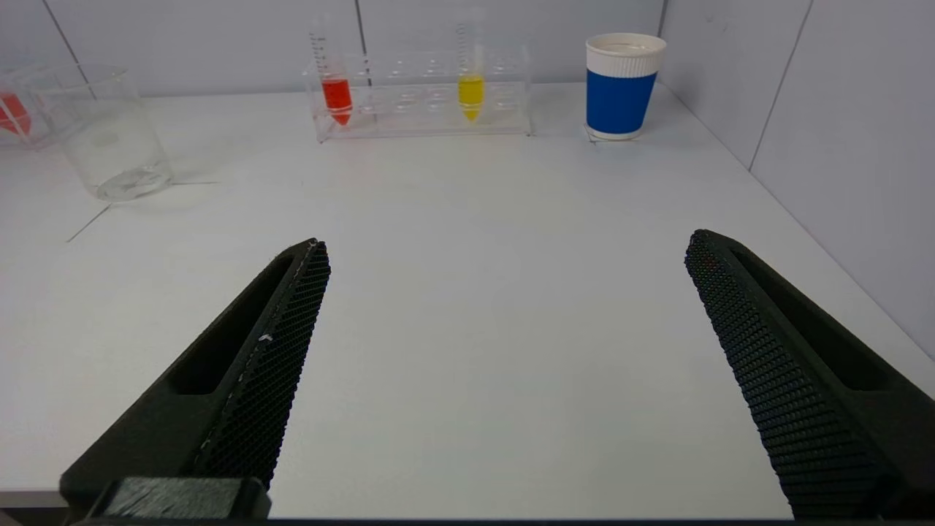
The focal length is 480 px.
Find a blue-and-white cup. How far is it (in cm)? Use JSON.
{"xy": [624, 53], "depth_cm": 44.3}
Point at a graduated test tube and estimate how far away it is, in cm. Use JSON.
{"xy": [336, 96], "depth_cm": 50.7}
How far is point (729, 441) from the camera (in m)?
0.23
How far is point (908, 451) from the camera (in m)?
0.06
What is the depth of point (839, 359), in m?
0.08
